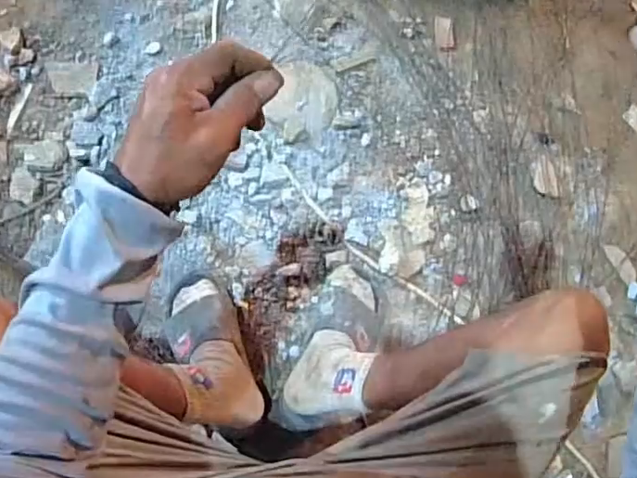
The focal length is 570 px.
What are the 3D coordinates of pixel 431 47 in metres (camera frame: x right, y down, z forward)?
(0.223, -0.358, 1.033)

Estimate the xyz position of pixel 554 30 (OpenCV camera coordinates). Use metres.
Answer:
(0.520, -0.426, 1.093)

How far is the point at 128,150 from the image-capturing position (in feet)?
1.063

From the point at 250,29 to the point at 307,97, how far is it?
0.174 meters

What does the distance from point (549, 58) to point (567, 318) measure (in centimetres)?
72.6

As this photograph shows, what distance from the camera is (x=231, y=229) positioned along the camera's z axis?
88.5 cm

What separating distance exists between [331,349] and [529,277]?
39.6 centimetres

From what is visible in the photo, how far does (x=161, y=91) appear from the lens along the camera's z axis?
32.2 cm

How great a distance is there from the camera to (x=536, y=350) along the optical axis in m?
0.540

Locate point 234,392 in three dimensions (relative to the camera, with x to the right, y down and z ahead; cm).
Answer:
(-10.8, 20.7, 74.6)

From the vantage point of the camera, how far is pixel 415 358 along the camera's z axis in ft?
2.151

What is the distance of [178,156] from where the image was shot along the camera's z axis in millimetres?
323

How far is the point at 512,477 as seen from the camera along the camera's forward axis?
20.40 inches

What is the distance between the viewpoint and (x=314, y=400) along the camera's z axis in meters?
0.753

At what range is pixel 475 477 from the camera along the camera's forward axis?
516mm
